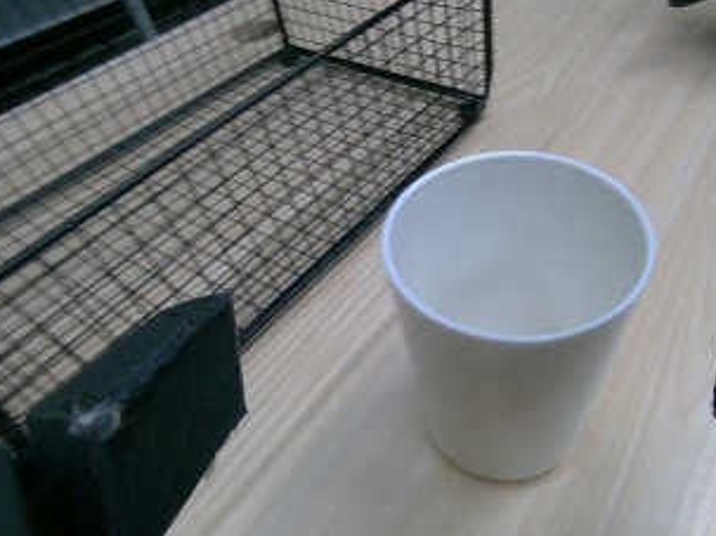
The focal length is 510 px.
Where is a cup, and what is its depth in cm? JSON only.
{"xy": [521, 237], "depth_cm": 18.4}
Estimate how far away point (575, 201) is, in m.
0.16
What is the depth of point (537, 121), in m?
0.35
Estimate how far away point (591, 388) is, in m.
0.15
